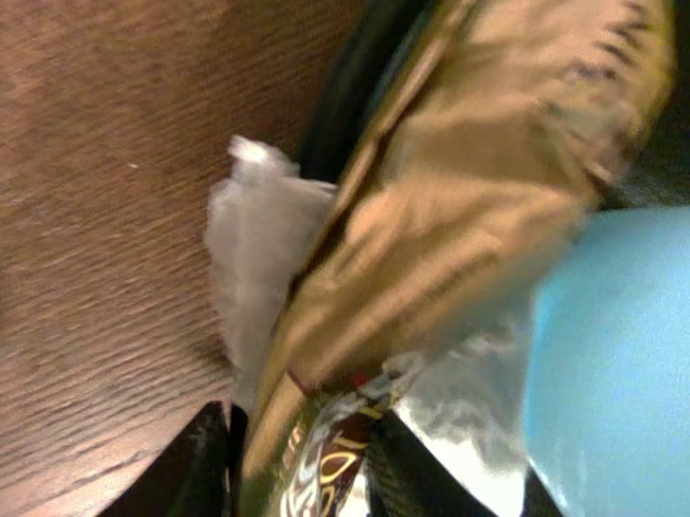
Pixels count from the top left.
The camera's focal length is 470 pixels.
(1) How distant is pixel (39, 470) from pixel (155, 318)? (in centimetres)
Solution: 5.2 centimetres.
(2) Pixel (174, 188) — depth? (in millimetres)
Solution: 105 millimetres.
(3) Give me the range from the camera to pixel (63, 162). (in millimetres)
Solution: 100 millimetres.
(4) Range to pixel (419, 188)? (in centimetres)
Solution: 7.9 centimetres.
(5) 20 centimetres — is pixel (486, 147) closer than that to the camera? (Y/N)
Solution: Y.
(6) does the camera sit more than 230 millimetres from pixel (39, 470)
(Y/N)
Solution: N.
